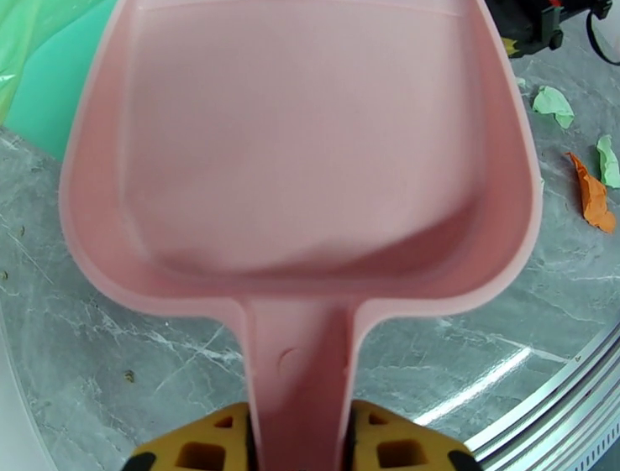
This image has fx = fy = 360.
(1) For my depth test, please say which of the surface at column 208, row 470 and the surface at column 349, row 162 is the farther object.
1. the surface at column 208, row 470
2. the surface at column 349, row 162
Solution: 2
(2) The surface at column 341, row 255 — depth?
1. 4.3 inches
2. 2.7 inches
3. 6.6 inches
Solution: 1
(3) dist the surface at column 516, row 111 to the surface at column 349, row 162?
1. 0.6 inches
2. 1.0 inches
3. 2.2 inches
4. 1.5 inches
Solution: 3
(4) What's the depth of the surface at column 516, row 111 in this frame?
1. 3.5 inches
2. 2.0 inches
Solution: 1
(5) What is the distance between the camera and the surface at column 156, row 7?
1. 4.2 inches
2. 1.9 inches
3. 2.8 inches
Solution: 1
